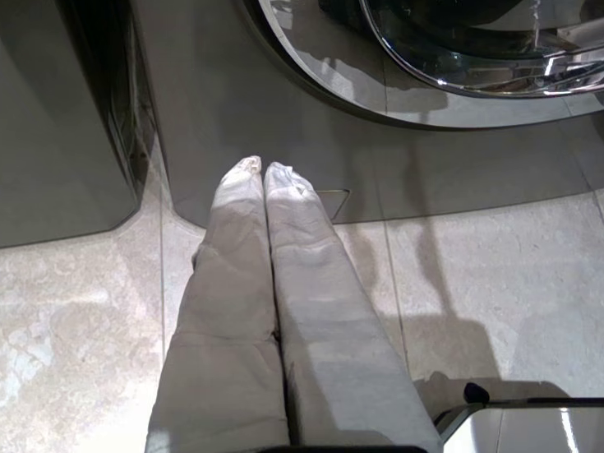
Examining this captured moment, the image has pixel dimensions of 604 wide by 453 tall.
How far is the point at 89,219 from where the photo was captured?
0.724 metres

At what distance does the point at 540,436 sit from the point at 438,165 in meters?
0.309

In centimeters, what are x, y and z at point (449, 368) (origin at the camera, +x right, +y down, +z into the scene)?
(20.3, 19.9, 80.3)

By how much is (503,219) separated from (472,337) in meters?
0.196

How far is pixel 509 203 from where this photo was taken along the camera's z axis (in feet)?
2.856

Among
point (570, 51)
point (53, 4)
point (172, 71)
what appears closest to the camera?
point (53, 4)

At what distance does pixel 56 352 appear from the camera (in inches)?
28.55

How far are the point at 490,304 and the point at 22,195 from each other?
66.8cm

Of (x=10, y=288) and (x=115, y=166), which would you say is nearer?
(x=115, y=166)

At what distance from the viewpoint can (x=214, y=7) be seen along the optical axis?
14.29 inches

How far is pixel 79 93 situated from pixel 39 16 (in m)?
0.102

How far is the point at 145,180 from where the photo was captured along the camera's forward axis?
0.824 meters

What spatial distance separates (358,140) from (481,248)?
0.382m

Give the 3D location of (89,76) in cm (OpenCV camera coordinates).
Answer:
(-19.2, -13.6, 46.0)

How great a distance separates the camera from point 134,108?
71.7cm

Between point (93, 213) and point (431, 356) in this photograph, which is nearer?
point (93, 213)

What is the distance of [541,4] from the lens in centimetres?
43.1

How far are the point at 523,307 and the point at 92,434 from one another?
642 millimetres

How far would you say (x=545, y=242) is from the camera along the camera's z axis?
35.14 inches

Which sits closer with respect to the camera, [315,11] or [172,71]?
[315,11]

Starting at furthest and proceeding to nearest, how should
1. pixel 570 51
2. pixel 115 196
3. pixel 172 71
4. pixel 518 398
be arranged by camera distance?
pixel 518 398 → pixel 115 196 → pixel 570 51 → pixel 172 71

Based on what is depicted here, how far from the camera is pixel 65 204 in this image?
65.5 cm

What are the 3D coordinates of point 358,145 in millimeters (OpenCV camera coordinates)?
(58, -87, 594)
